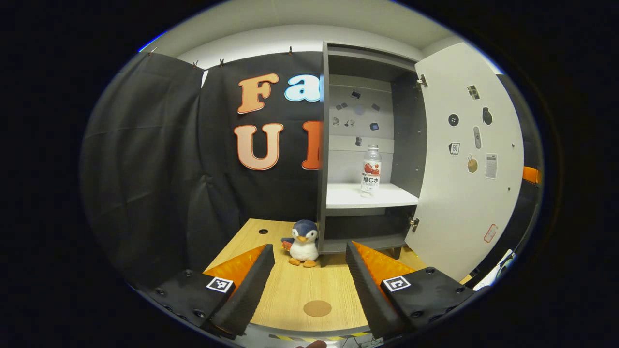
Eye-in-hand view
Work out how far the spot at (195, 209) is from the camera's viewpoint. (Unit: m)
~0.801 metres
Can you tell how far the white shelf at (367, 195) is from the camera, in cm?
~51.2 centimetres
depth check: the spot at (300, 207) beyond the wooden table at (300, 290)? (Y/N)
Y
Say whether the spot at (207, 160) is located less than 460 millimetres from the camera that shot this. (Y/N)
N
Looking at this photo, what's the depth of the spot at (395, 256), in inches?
~20.4 inches
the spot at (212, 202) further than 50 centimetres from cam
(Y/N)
Y
